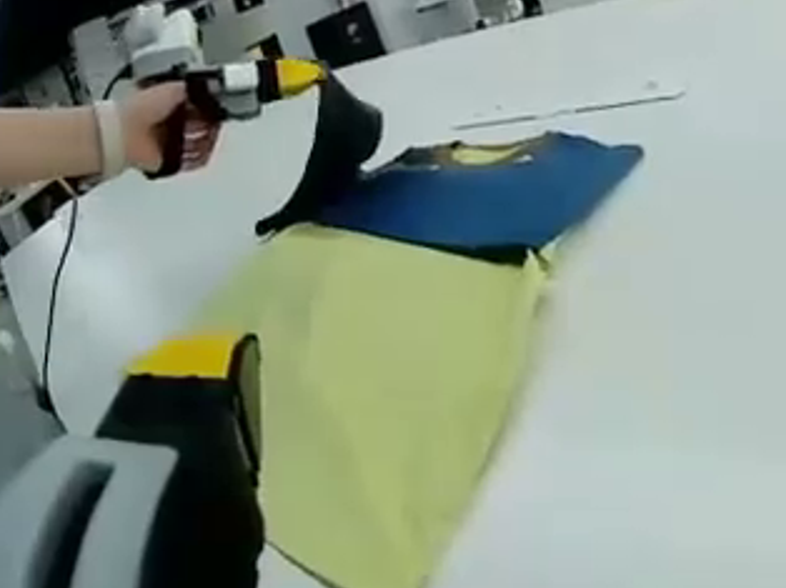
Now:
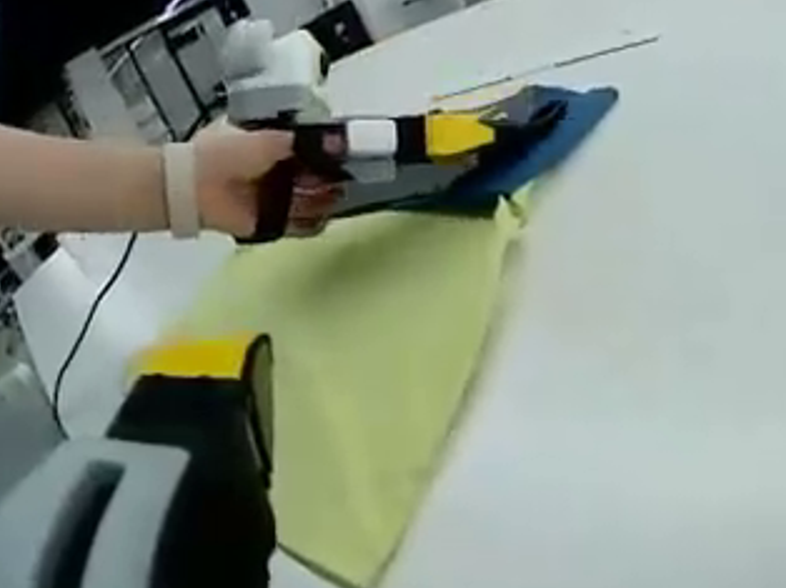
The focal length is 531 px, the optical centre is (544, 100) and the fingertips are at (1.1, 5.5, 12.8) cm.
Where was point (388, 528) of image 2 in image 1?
[417, 562]
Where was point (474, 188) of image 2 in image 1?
[500, 235]
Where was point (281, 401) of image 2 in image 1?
[270, 407]
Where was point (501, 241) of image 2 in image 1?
[531, 295]
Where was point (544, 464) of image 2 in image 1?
[571, 510]
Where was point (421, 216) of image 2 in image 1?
[447, 254]
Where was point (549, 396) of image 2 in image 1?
[576, 449]
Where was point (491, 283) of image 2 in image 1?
[520, 337]
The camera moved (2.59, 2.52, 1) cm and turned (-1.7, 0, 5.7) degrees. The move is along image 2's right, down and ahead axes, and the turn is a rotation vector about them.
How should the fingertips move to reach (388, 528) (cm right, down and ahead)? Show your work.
In image 1: (417, 562)
Lens distortion: too large to triangulate
Depth by eye ~ 14.5 cm
Right of the camera ~ -5.9 cm
Down from the camera ~ 16.2 cm
From the fingertips = (right, down, depth) - fingertips = (-5.9, 16.2, 14.5) - (1.1, 5.5, 12.8) = (-7.0, 10.7, 1.7) cm
Is that point where the fingertips would close? no
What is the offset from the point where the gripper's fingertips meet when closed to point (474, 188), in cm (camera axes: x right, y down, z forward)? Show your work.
In image 1: (500, 235)
Lens distortion: small
Without the rotation = (500, 235) rotated by (1.7, 0, -5.7) degrees = (513, 222)
Shift in x = 513 - 474 = 39 px
Pixels from centre = 513 - 544 = -31 px
Depth = (focal length * move right - pixels from centre * move ahead) / shift = (531 * 2.59 - (-31) * 1) / 39 = (1375.29 - (-31)) / 39 = 1406.29 / 39 = 36.1 cm
Right of the camera ~ -4.9 cm
Down from the camera ~ 6.1 cm
From the fingertips = (right, down, depth) - fingertips = (-4.9, 6.1, 36.1) - (1.1, 5.5, 12.8) = (-6.0, 0.6, 23.3) cm
Is that point where the fingertips would close? no
